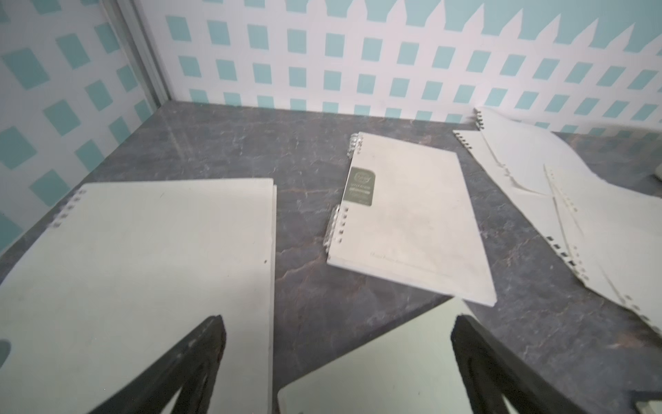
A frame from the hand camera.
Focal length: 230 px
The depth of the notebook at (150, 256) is 19 cm.
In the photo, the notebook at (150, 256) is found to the left of the gripper.
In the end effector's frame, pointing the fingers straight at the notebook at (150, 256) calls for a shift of 15 cm left and 3 cm down.
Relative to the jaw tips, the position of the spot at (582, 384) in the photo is lower.
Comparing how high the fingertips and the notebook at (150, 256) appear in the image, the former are lower.
